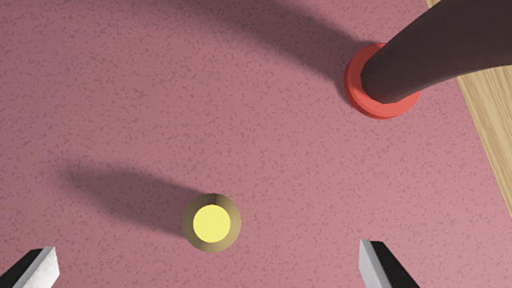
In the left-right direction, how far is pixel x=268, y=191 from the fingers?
right by 29 mm
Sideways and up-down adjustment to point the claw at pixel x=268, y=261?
right by 28 mm and down by 228 mm
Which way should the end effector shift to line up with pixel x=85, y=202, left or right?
left
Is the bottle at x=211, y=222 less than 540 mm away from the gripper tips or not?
yep
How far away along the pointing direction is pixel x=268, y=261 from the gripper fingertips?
about 357 mm
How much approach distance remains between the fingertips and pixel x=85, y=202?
about 371 mm
